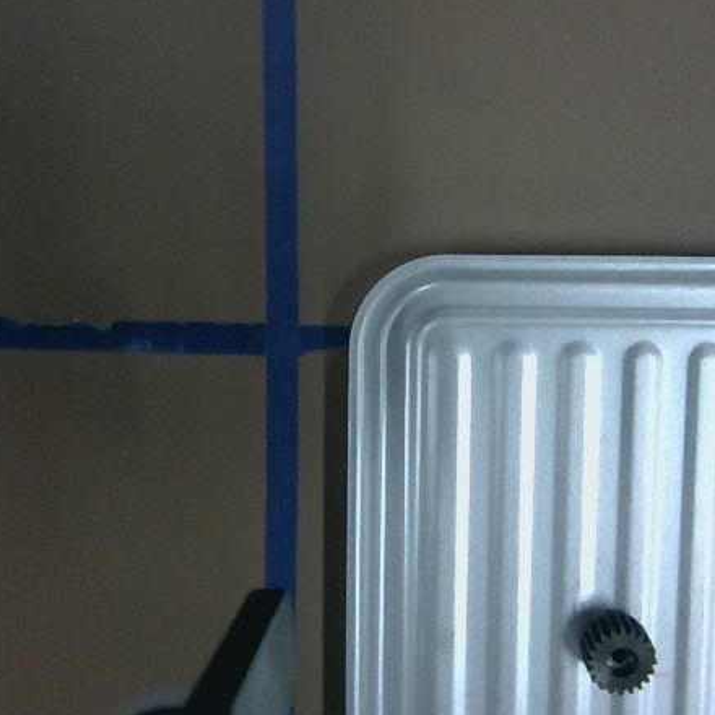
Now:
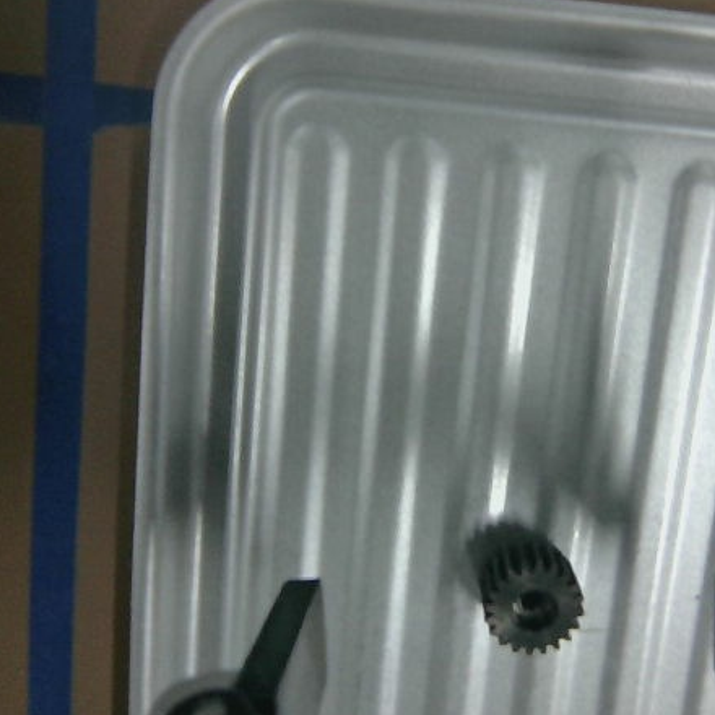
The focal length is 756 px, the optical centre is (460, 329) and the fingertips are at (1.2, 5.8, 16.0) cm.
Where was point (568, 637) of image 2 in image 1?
[647, 681]
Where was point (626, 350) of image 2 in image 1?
[667, 472]
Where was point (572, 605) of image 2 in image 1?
[648, 656]
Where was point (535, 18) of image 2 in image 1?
[587, 268]
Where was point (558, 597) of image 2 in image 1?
[637, 651]
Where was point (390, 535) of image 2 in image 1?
[514, 616]
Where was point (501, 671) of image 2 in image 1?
[600, 710]
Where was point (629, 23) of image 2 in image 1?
[648, 266]
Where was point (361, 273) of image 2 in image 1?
[482, 436]
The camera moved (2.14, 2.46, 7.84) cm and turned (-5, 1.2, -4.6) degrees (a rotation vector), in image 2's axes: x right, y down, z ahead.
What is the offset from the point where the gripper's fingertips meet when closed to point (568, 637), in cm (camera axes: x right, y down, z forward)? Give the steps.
Match in image 1: (647, 681)
Lens distortion: small
Corrected for the turn = (647, 681) rotated by (5, -1.2, 4.6) degrees = (599, 615)
Parallax in x = 599 - 568 = 31 px
Pixels from centre = 599 - 460 = 139 px
Depth = (focal length * move right - pixels from centre * move ahead) / parallax = (756 * 2.14 - 139 * 7.84) / 31 = (1617.84 - 1089.76) / 31 = 528.08 / 31 = 17.0 cm
Right of the camera = (x - centre x) * depth / focal length = (568 - 460) * 17.0 / 756 = 2.4 cm
Down from the camera = (y - centre y) * depth / focal length = (637 - 329) * 17.0 / 756 = 6.9 cm
Offset = (right, down, depth) - fingertips = (2.4, 6.9, 17.0) - (1.2, 5.8, 16.0) = (1.2, 1.1, 1.0) cm
Is that point where the fingertips would close? maybe
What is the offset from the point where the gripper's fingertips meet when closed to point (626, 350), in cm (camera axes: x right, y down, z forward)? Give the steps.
Match in image 1: (667, 472)
Lens distortion: small
Corrected for the turn = (667, 472) rotated by (5, -1.2, 4.6) degrees = (638, 419)
Parallax in y = 419 - 350 = 69 px
Pixels from centre = 419 - 329 = 90 px
Depth = (focal length * move down - pixels from centre * move ahead) / parallax = (756 * 2.46 - 90 * 7.84) / 69 = (1859.76 - 705.6) / 69 = 1154.16 / 69 = 16.7 cm
Right of the camera = (x - centre x) * depth / focal length = (626 - 460) * 16.7 / 756 = 3.7 cm
Down from the camera = (y - centre y) * depth / focal length = (350 - 329) * 16.7 / 756 = 0.5 cm
Offset = (right, down, depth) - fingertips = (3.7, 0.5, 16.7) - (1.2, 5.8, 16.0) = (2.5, -5.3, 0.7) cm
Is that point where the fingertips would close? no
